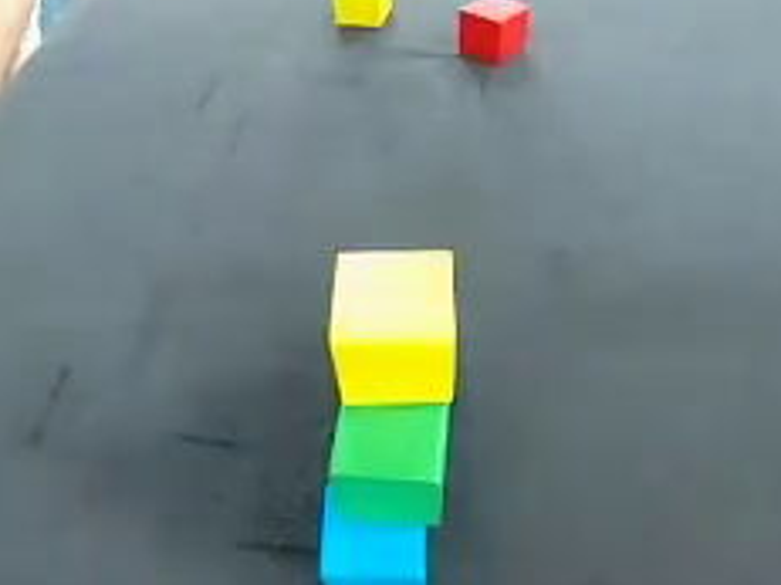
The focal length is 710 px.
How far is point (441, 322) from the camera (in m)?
0.175
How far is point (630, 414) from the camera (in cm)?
26.5
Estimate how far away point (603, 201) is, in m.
0.331
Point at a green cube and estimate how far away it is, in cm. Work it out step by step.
Position in the image: (393, 451)
Endpoints: (390, 407), (390, 522)
Size in the image = 522 − 407 = 115 px
Actual size ≈ 3.2 cm
Depth = focal length × actual size ÷ size in the image = 710 × 3.2 ÷ 115 = 19.8 cm
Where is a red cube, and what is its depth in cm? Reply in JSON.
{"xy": [498, 21], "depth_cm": 37.4}
